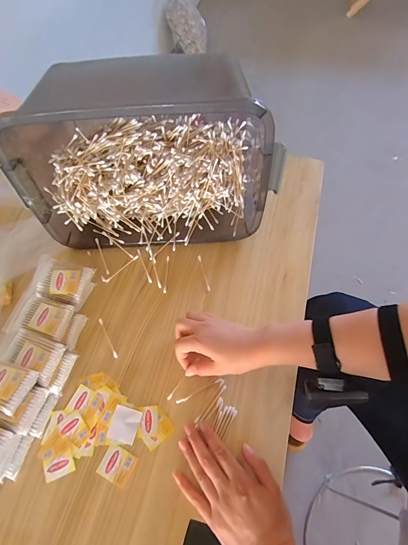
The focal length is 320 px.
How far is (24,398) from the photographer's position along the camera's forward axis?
416 mm

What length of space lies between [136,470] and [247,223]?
0.42m

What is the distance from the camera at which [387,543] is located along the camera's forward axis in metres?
0.78

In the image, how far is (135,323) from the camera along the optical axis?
51.4cm

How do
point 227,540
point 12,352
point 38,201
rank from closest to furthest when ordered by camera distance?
point 227,540 < point 12,352 < point 38,201

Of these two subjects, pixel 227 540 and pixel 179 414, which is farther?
pixel 179 414

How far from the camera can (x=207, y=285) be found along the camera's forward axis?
21.23 inches

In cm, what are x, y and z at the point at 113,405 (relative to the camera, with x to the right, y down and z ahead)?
(-13.0, 19.1, 45.9)

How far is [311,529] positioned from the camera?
2.586 ft

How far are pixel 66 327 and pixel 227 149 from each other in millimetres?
390

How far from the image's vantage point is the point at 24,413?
412 millimetres

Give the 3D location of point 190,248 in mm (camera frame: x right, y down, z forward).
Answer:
(-25, -43, 567)

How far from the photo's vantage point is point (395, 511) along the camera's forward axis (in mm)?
761

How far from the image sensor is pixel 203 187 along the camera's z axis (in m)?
0.56

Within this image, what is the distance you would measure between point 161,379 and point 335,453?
652 millimetres

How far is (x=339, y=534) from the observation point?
0.79 m

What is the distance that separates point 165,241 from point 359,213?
110.9 cm

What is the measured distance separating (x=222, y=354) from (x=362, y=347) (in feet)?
0.55

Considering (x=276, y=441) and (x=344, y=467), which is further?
(x=344, y=467)

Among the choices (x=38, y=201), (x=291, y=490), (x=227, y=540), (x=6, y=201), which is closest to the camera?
(x=227, y=540)

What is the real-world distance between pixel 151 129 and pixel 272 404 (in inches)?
19.26

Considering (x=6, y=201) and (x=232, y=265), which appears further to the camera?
(x=6, y=201)

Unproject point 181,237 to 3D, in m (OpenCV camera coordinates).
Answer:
(-0.040, -0.062, 0.570)
